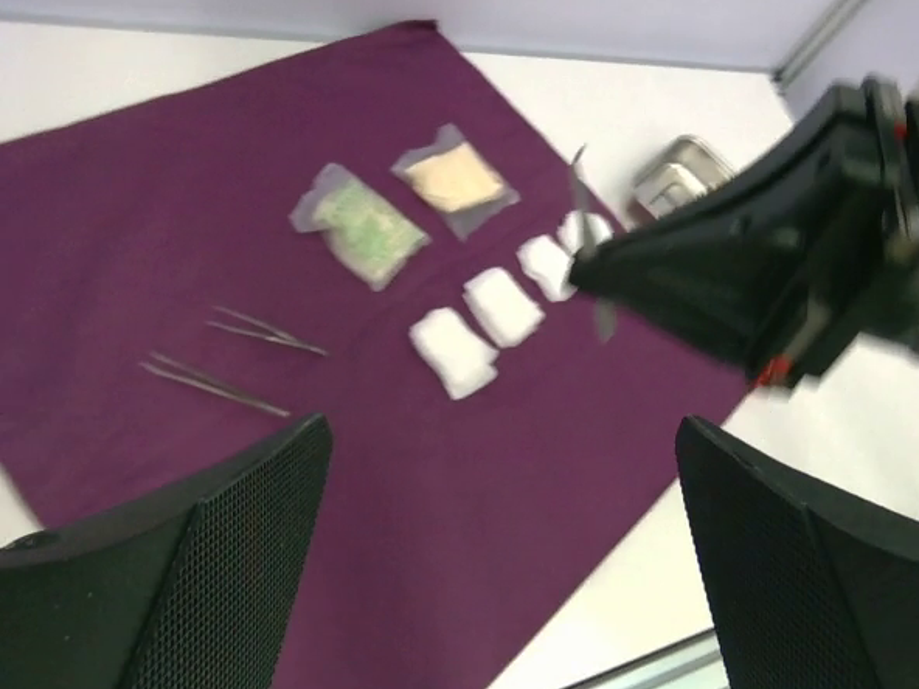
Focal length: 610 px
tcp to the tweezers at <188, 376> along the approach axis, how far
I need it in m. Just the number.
0.21

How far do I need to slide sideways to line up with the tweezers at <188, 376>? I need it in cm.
left by 26

